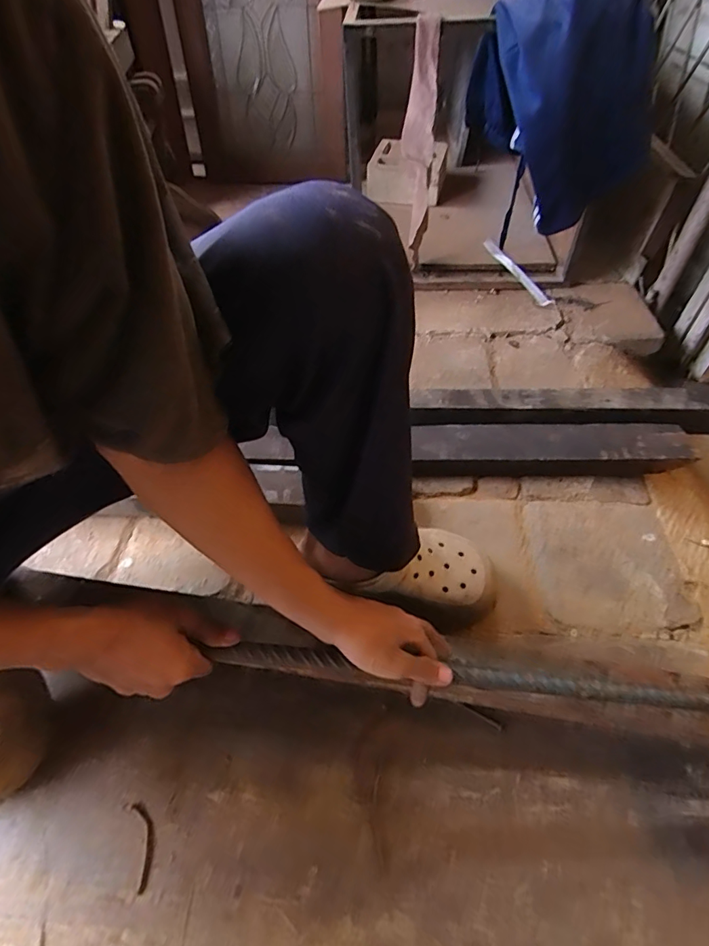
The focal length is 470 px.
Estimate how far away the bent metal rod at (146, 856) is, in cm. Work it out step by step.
Edge pixels: (137, 801), (143, 894)
True size ≈ 9.5 cm
Size in pixels = √((143 - 137)² + (894 - 801)²) = 93 px
Depth = focal length · true size / size in pixels = 470 · 9.5 / 93 = 48.0 cm
